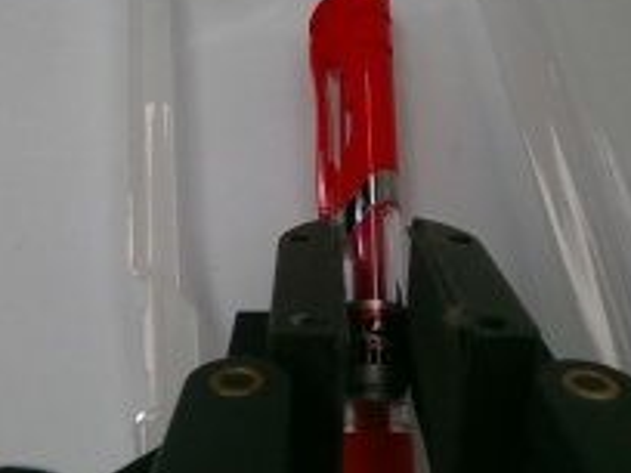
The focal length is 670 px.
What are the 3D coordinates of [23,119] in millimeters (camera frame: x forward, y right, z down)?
(138, -61, -25)

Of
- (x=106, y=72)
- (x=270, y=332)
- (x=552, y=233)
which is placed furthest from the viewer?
(x=106, y=72)

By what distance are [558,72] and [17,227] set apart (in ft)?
0.36

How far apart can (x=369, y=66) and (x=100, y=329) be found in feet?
0.21

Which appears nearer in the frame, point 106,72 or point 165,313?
point 165,313

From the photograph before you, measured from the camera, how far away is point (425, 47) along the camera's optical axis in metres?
0.14

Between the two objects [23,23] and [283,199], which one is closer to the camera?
[283,199]

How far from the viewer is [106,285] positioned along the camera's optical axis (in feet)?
0.40

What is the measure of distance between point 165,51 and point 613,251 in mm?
97

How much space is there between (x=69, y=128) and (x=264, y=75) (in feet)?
0.14

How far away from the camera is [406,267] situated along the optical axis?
0.10 metres

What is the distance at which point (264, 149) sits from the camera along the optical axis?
0.13m

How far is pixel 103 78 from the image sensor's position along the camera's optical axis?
0.14 m

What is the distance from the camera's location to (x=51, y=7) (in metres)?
0.15

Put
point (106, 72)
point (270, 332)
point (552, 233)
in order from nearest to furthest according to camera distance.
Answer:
point (270, 332), point (552, 233), point (106, 72)

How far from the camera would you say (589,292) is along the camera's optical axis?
113mm

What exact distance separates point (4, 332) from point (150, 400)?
3.1cm

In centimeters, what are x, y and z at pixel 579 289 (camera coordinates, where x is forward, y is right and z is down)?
(11.3, 4.4, 0.9)

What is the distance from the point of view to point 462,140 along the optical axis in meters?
0.13

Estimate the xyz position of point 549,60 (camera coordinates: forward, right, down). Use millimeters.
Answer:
(131, 46, -35)

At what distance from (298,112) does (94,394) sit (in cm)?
6.4

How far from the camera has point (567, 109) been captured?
12.7 cm

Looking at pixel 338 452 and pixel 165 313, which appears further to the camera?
pixel 165 313
